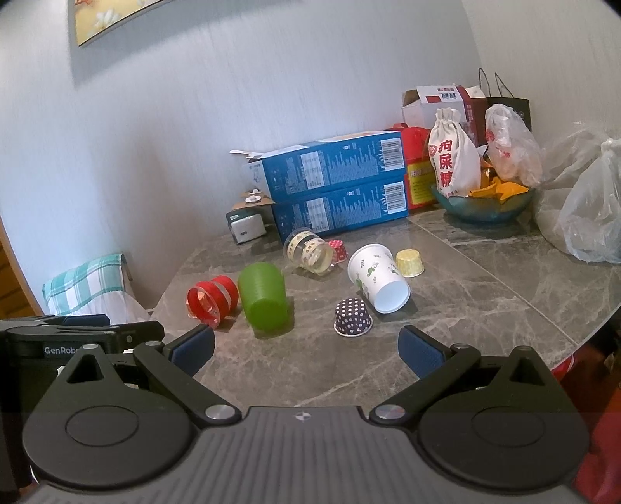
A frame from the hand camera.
Prompt: Imagine someone sliding the white floral paper cup located at (372, 268) over to the green plastic cup located at (262, 280). Right or left, in the image?
A: right B: left
Response: B

Prompt: Based on the image, is the white floral paper cup located at (372, 268) more than 9cm across?
A: Yes B: No
Response: B

Prompt: Is the green plastic cup located at (262, 280) less wide than 8.3cm?
A: No B: Yes
Response: B

